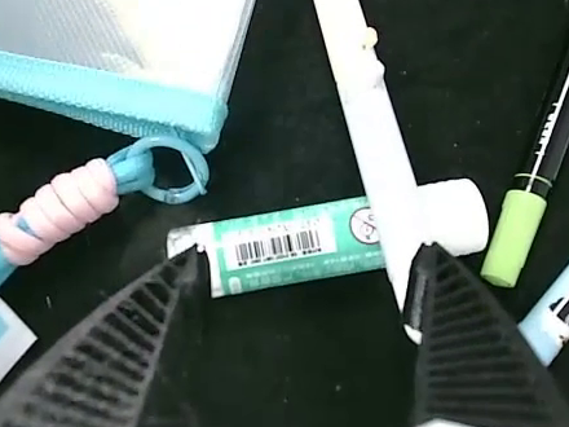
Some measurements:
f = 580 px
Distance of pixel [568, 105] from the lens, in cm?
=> 15.7 cm
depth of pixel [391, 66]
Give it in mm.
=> 169 mm
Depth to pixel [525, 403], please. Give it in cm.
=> 8.8 cm
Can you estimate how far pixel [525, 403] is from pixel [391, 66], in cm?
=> 10.8 cm
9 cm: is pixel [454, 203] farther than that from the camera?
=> Yes
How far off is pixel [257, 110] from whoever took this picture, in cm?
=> 16.8 cm
